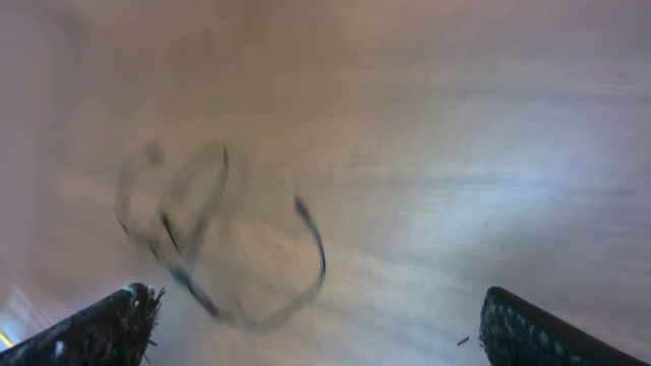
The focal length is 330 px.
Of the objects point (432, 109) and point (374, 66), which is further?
point (374, 66)

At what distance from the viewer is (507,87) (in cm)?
35.5

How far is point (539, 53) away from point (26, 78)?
1.037m

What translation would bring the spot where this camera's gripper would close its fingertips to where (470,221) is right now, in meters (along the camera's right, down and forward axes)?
(0.161, 0.008, 0.262)

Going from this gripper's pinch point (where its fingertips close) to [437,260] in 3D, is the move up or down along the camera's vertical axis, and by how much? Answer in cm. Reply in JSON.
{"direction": "down", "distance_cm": 5.4}

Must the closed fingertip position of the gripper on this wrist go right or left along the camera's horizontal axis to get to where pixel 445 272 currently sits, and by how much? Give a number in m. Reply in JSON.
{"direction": "right", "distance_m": 0.135}

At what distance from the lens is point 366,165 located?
420mm

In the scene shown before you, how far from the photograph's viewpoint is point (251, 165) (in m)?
0.509

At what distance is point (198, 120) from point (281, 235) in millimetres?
267

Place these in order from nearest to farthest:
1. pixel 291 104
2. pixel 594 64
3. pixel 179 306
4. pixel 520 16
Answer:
pixel 594 64 < pixel 520 16 < pixel 291 104 < pixel 179 306

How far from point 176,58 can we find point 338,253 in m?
0.490

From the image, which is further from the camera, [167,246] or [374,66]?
[167,246]

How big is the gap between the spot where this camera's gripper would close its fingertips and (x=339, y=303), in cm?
34.3

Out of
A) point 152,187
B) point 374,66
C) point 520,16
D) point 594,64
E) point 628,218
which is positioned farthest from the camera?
point 152,187

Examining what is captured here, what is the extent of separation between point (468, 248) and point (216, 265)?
37.0cm

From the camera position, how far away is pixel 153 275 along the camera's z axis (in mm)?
588

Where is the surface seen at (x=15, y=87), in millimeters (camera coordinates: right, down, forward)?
(-719, -219, 766)

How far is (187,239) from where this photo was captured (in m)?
0.556

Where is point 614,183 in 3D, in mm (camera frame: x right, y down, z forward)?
(271, 2, 303)

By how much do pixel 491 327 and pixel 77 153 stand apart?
36.11 inches

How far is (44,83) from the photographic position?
2.653 feet

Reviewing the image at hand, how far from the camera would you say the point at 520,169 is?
34.0 centimetres

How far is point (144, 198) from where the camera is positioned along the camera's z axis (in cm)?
62.4

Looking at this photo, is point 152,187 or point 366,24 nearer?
point 366,24

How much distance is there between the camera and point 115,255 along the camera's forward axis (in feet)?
2.125

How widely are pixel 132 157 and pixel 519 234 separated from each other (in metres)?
0.673

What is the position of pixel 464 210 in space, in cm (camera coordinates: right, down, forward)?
(15.5, 3.2, 36.0)
